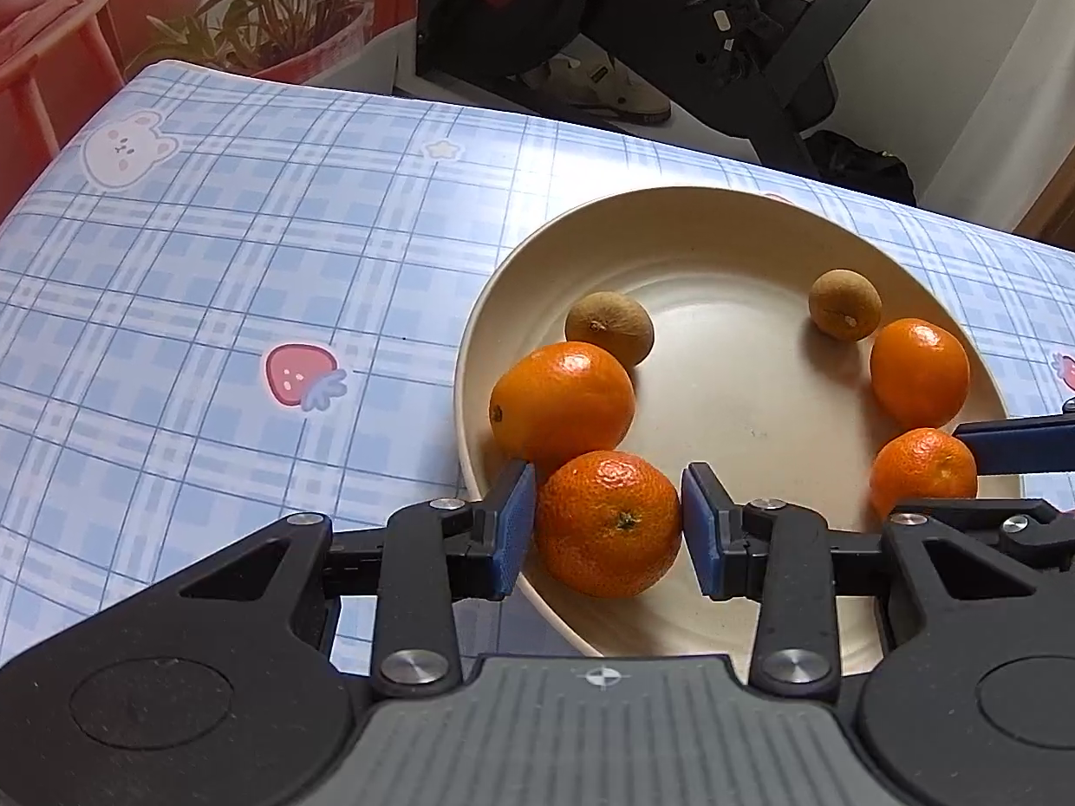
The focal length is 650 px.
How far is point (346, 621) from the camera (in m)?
0.15
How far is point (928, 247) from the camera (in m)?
0.31
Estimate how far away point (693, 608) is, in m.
0.17
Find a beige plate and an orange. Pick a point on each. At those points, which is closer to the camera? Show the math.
Beige plate: pixel (732, 238), depth: about 24.8 cm
Orange: pixel (610, 524), depth: about 13.6 cm
Depths: 13.6 < 24.8
Closer to the camera: orange
